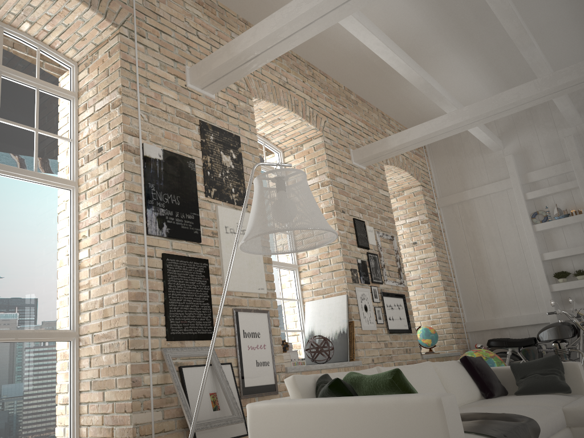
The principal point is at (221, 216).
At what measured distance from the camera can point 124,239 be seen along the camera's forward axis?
3.82 m

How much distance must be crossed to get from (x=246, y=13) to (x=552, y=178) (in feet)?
19.1

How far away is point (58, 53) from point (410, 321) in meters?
5.65

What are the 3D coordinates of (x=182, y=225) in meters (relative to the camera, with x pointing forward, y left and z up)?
(4.24, 0.33, -0.08)

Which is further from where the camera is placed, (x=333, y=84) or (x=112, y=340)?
(x=333, y=84)

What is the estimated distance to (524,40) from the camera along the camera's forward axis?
5688 millimetres

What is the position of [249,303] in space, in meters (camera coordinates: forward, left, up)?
(4.65, -0.25, -0.79)

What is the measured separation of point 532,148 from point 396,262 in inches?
135

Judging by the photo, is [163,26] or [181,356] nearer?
[181,356]

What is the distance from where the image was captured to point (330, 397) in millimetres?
2521

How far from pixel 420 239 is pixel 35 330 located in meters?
6.95

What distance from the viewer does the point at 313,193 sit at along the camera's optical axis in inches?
259

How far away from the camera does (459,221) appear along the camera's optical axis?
9.06m

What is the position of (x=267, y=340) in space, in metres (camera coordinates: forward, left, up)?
(4.68, -0.42, -1.14)

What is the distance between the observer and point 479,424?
107 inches

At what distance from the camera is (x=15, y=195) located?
400 centimetres

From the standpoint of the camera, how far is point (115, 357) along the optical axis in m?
3.67

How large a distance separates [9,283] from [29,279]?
0.54 ft

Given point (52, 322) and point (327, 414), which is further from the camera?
point (52, 322)

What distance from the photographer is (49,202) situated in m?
4.20

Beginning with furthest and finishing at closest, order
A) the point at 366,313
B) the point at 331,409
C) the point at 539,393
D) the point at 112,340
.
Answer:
the point at 366,313 → the point at 539,393 → the point at 112,340 → the point at 331,409

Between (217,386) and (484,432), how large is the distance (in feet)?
6.62

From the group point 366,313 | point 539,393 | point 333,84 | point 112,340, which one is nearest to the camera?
point 112,340
